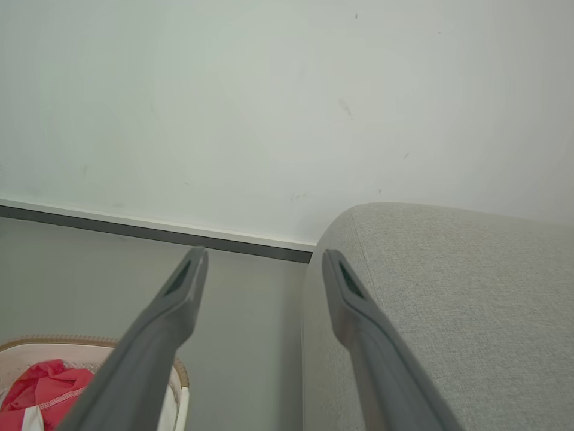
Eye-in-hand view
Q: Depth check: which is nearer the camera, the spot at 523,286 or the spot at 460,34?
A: the spot at 523,286
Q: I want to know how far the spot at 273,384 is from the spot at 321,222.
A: 0.416 m
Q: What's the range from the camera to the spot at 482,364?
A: 0.230 m
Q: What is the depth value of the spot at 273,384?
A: 0.534 m
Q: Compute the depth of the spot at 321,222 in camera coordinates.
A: 0.793 m
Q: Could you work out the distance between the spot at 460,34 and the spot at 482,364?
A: 0.600 m
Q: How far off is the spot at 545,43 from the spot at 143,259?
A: 1.009 m
